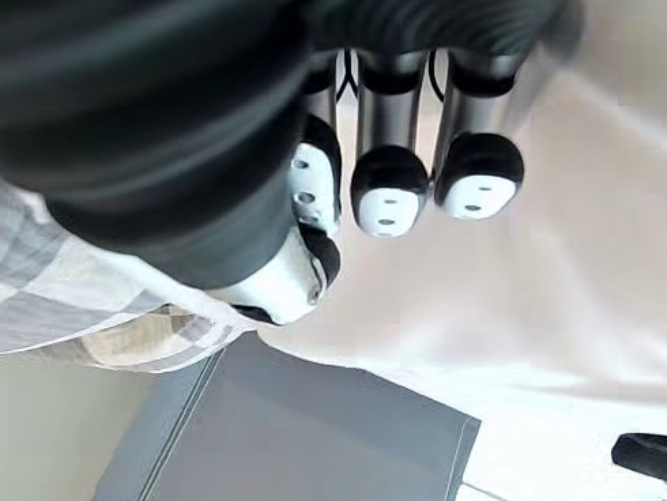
Q: what's the real distance pixel column 166, row 136 to pixel column 507, row 48
A: ~60 mm
Q: What's the spatial distance between pixel column 230, row 138 and pixel column 497, row 48?
A: ~50 mm
Q: From where this photo was taken, how far away is pixel column 414, row 76?
A: ~94 mm
Q: i need the depth for pixel column 166, row 136
A: ~51 mm
Q: Is distance camera to pixel column 230, row 138 smaller than 26 mm? Answer yes or no.
A: No
Q: Now find how far pixel column 396, row 41 is from pixel column 414, row 76.
A: ~26 mm
Q: Ranking pixel column 26, row 162 and pixel column 507, row 48 by distance from the camera, which comes out farther?
A: Pixel column 507, row 48
Q: distance camera pixel column 396, row 41
A: ~70 mm
